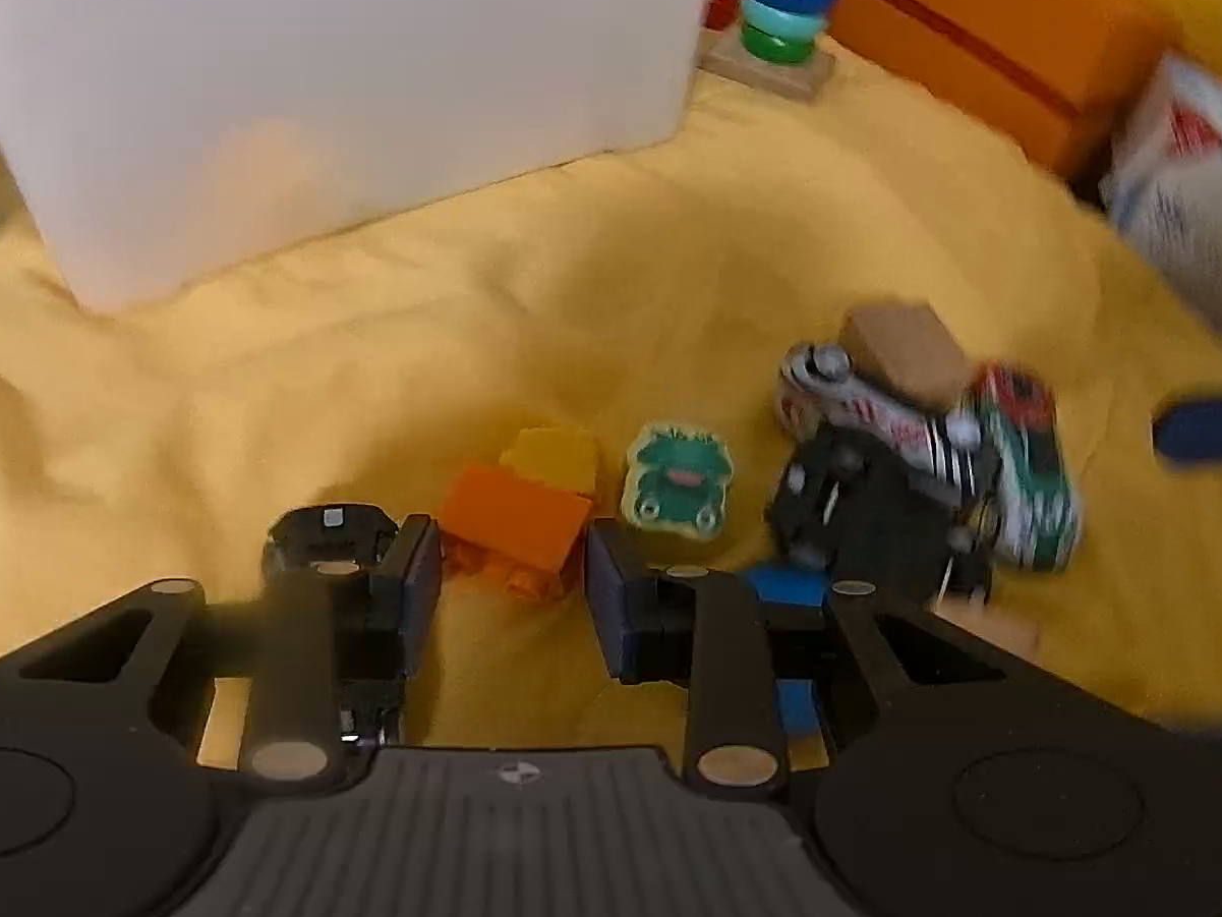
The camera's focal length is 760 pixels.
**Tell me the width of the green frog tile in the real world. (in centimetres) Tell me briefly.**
About 2.3 cm, judging by the image.

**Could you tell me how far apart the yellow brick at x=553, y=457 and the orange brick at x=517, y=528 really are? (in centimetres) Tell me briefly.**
2.6 cm

